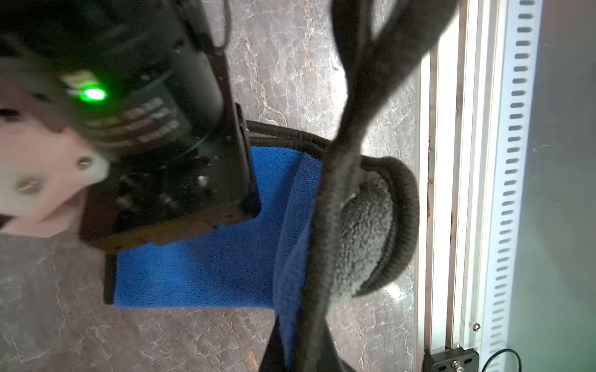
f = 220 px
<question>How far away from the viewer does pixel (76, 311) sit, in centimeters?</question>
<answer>Close to 19.6cm.</answer>
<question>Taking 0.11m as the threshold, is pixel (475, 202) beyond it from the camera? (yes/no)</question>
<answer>Yes</answer>
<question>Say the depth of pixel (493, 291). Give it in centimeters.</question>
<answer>It's about 26.9cm away.</answer>
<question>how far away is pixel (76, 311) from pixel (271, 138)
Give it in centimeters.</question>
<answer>Roughly 22.1cm in a straight line.</answer>
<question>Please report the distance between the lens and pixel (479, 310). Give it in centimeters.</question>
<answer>Maybe 26.9cm.</answer>
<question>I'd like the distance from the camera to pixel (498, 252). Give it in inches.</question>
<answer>About 10.2in from the camera.</answer>
